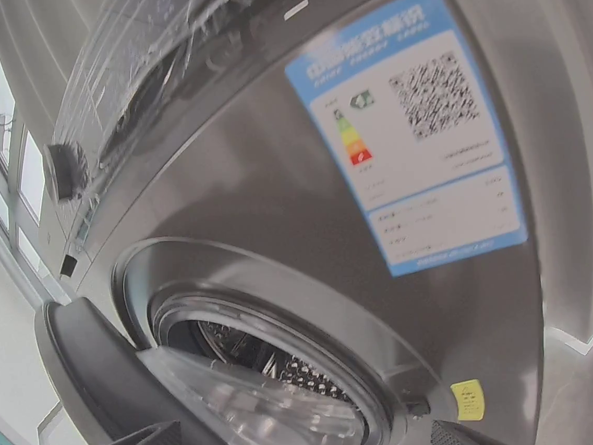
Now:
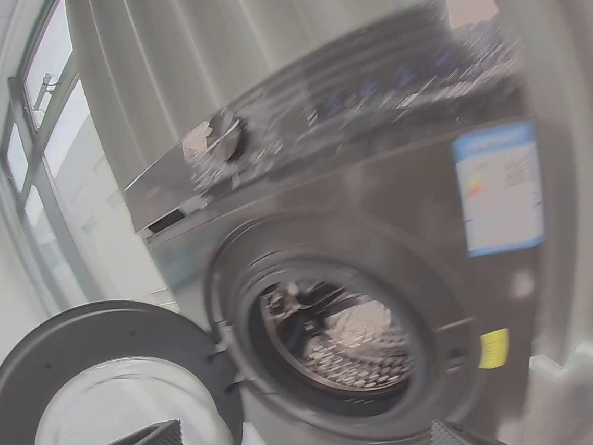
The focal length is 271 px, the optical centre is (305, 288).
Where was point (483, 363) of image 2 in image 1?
[462, 416]
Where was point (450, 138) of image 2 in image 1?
[282, 58]
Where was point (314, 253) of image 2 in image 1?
[189, 290]
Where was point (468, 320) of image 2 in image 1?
[422, 363]
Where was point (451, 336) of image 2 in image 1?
[408, 383]
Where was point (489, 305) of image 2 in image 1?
[450, 347]
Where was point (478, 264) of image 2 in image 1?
[413, 286]
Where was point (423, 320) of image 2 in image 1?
[355, 365]
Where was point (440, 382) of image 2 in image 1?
[406, 428]
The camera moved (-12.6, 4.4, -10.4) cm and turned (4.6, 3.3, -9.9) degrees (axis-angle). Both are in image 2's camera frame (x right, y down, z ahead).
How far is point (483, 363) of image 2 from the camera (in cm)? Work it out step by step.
Same point in image 1: (462, 416)
Lens distortion: too large to triangulate
Depth by eye ≈ 29.2 cm
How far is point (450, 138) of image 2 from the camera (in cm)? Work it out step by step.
Same point in image 1: (282, 58)
Lens distortion: too large to triangulate
Depth by eye ≈ 20.2 cm
